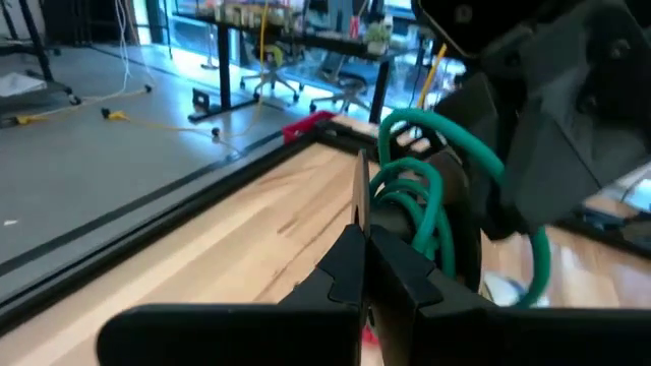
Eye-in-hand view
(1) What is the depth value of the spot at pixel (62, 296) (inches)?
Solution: It's 11.9 in away.
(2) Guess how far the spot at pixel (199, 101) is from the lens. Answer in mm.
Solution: Somewhere near 3077 mm.
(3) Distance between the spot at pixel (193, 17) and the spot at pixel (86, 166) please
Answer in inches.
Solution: About 49.0 in.
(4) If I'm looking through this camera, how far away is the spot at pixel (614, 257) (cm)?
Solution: 46.3 cm or so.
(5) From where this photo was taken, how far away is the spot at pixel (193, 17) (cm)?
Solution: Around 233.3 cm.
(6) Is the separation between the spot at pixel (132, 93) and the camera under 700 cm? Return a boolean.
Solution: true
